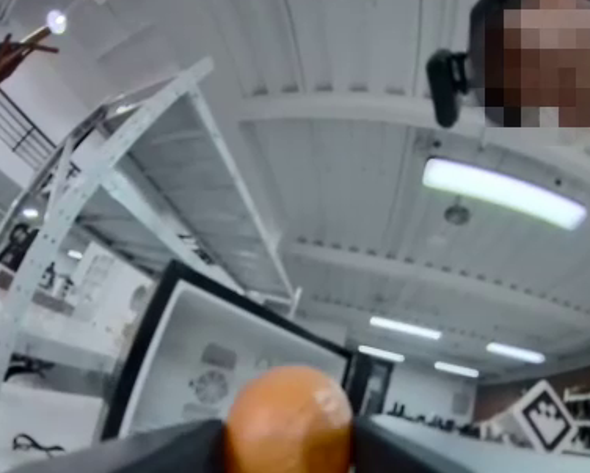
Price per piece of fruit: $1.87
Q: Judging by depth only, is the point at (264, 421) nearer to the viewer than the point at (499, 297)? (Y/N)
A: Y
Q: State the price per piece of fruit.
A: The price per piece of fruit is $1.87.
Q: What depth would a depth sensor at the camera report for the point at pixel (287, 440)? Reply in plain English.
A: About 0.2 feet from the camera.
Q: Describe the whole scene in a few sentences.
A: The view looks up into a large indoor space with a pale ribbed ceiling and several bright rectangular lights. A round orange object sits at the bottom between dark, blurry gripper fingers, with a dark-framed panel behind it. A white metal frame rises on the left, and part of a person's pixelated head appears at the top right.
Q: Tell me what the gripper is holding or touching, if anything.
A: The gripper appears to be holding a round orange object that looks like an orange.
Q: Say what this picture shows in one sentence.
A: A gripper's camera shows a round orange object in front of a dark-framed panel, inside a large room with a white ceiling and bright lights.
